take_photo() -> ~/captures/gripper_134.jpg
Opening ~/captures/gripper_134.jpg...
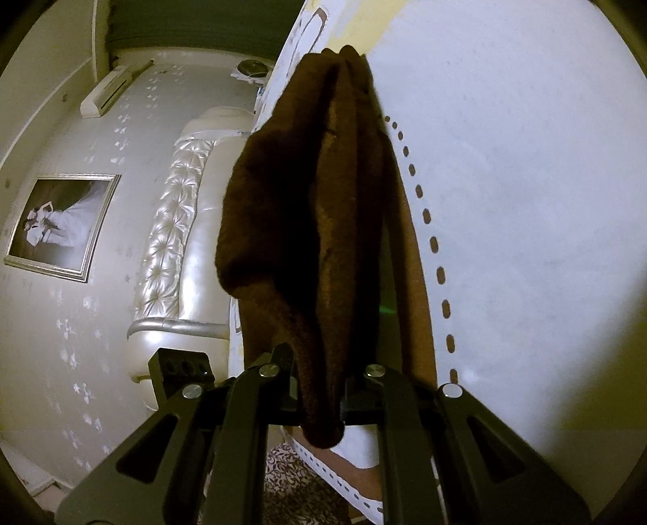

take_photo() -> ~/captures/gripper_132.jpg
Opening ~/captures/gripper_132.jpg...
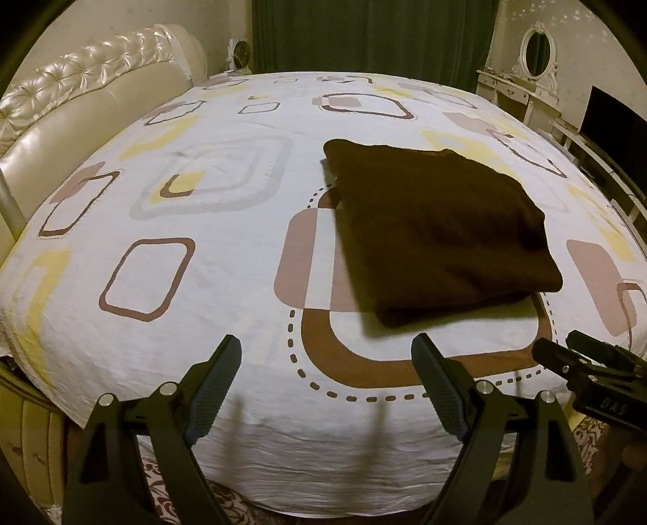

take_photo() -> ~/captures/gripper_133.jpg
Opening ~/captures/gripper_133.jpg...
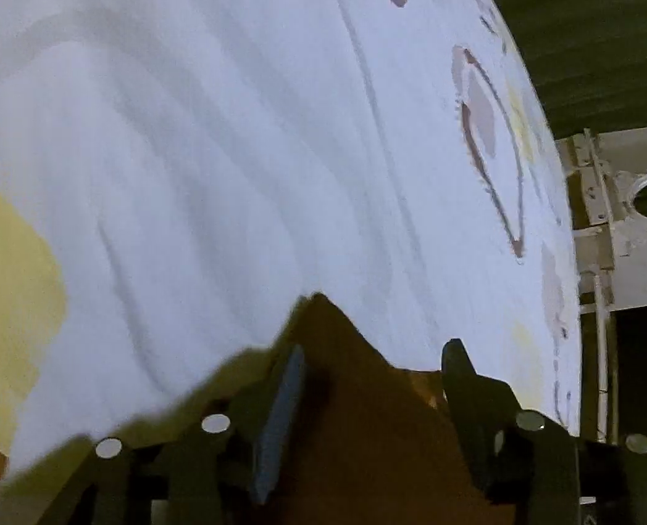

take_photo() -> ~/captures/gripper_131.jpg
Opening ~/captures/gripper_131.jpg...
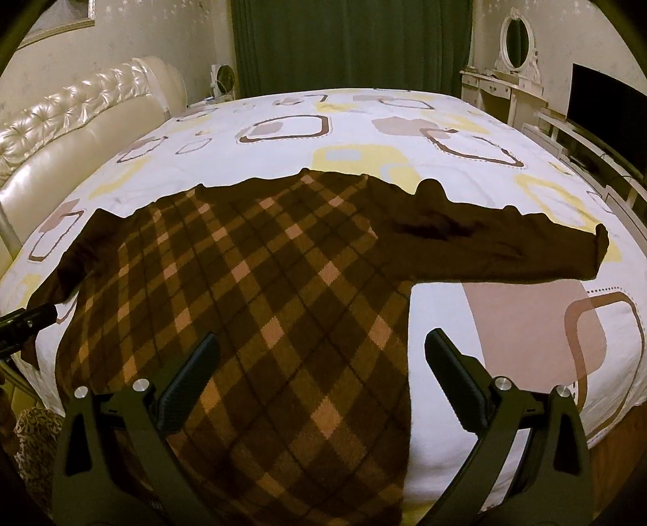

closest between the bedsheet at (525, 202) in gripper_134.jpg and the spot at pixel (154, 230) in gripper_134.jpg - The bedsheet at (525, 202) in gripper_134.jpg
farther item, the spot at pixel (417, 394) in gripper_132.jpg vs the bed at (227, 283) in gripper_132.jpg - The bed at (227, 283) in gripper_132.jpg
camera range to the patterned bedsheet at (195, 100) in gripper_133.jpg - 11.0 cm
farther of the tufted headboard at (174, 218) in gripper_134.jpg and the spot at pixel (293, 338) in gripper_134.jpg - The tufted headboard at (174, 218) in gripper_134.jpg
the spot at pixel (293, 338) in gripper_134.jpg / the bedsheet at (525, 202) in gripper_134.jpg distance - 9.0 cm
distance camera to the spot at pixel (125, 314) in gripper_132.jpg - 15.6 cm
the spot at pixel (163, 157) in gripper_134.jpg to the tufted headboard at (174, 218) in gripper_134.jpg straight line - 74.2 cm
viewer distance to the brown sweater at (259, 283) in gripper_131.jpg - 20.4 cm
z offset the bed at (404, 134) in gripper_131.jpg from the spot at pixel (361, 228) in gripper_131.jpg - 23.8 cm
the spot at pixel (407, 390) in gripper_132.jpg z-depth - 12.9 cm
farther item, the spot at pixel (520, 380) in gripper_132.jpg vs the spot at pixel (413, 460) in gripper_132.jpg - The spot at pixel (520, 380) in gripper_132.jpg
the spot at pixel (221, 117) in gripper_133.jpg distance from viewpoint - 11.7 cm
